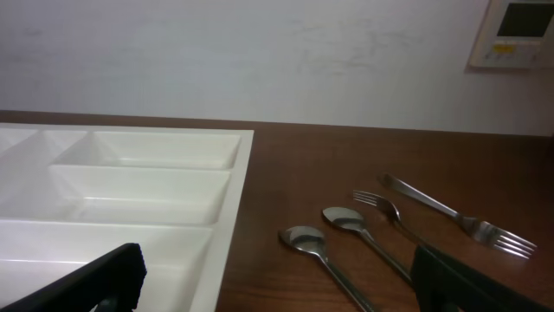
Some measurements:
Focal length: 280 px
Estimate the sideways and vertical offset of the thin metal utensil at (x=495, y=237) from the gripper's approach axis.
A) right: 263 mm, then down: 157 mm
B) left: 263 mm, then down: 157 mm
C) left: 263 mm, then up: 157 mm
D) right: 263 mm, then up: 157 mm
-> A)
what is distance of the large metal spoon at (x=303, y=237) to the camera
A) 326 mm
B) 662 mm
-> A)
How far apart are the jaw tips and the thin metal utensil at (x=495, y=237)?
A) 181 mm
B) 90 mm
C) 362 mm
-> C)
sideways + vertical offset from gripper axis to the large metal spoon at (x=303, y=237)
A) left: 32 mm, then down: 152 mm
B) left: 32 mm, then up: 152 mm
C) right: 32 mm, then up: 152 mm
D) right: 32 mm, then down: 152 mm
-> D)
